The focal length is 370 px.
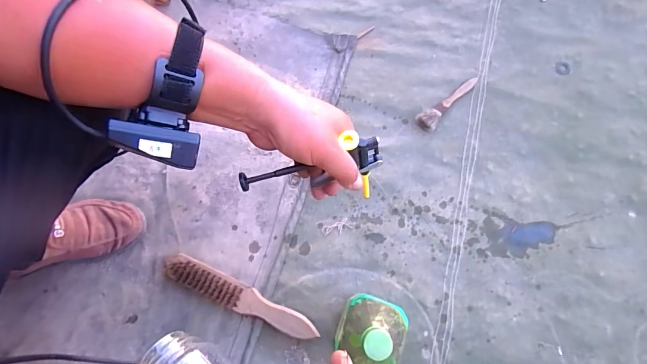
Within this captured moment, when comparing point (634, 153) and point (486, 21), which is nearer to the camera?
point (634, 153)

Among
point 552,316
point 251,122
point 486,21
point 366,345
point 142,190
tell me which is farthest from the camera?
point 486,21

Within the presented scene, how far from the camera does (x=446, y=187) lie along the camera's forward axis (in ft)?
2.119

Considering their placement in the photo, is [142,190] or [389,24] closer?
[142,190]

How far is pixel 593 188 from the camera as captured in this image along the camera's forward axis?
0.637 m

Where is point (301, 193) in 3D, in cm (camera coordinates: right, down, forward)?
(-3.8, 1.9, 64.3)

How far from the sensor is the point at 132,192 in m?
0.651

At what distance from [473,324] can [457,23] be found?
574 millimetres

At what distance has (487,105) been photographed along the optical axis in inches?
27.42

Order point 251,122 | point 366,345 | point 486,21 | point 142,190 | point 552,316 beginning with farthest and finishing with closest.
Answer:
point 486,21
point 142,190
point 552,316
point 366,345
point 251,122

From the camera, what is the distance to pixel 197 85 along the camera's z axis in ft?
0.971

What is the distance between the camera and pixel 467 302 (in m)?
0.584

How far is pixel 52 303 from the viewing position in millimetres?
583

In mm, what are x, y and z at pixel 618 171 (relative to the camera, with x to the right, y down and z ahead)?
(518, -18, 646)

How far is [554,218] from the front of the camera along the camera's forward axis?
623 millimetres

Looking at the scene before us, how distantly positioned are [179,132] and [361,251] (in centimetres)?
38.5

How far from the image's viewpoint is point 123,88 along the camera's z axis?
28.3 centimetres

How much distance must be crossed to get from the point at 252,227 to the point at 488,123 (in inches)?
18.50

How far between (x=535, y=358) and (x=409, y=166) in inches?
13.96

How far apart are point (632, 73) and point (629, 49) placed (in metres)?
0.054

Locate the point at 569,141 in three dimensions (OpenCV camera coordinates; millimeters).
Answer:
(442, -72, 662)

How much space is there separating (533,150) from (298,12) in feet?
1.770

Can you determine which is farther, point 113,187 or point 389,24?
point 389,24
